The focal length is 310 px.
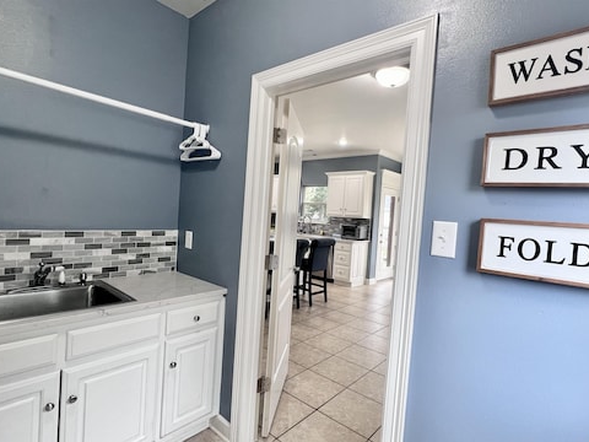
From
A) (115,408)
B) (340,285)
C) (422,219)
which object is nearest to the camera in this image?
(422,219)

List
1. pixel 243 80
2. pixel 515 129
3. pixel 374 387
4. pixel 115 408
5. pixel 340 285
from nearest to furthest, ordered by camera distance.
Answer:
1. pixel 515 129
2. pixel 115 408
3. pixel 243 80
4. pixel 374 387
5. pixel 340 285

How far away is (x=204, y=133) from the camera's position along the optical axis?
1978 mm

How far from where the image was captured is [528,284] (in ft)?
3.08

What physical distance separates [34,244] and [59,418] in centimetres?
92

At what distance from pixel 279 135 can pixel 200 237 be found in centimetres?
88

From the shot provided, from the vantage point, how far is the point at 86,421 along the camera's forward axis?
4.61 feet

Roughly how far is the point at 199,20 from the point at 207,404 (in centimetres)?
253

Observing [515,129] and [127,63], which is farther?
[127,63]

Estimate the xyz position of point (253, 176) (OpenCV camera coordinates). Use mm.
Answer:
(-230, -252, 1743)

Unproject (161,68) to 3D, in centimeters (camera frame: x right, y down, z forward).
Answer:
(-92, -106, 216)

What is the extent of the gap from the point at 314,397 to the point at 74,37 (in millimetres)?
2866

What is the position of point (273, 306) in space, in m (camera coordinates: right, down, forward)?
(-0.13, 0.53, 1.93)

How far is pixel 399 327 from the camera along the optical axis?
46.2 inches

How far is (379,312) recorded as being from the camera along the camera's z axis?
4449 millimetres

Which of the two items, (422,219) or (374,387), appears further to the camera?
(374,387)

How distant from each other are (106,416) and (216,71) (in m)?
2.01

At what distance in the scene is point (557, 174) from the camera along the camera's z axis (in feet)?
2.89

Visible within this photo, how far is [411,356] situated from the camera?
1160 mm

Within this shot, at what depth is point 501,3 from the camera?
3.25 ft

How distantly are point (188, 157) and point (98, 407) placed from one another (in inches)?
59.1

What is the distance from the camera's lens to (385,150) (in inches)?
239

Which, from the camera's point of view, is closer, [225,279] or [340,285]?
[225,279]
